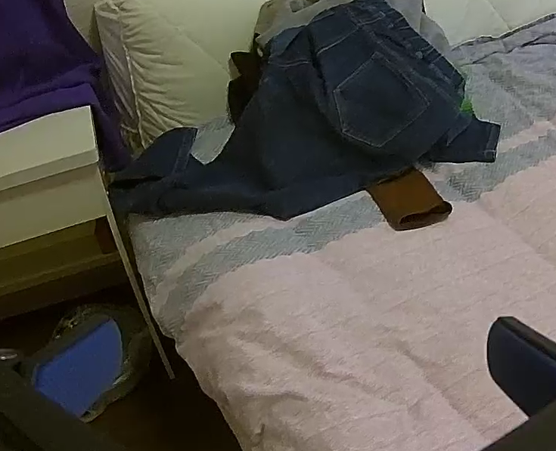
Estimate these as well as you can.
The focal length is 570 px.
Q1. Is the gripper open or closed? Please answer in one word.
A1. Open

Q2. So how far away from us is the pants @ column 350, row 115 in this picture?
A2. 0.790 metres

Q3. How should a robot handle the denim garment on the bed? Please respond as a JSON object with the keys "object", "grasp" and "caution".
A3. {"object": "denim garment", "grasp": "pinch a raised fold of the fabric and lift slowly", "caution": "avoid catching the bed cover or the other garments near it"}

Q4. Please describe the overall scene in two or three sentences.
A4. The photo shows a bed with a pink and grey quilted cover, on which several garments and a light-coloured pillow are lying. To the left of the bed stands a white piece of furniture with a purple cloth draped on top. Parts of the gripper are visible at the lower left and right edges of the photo.

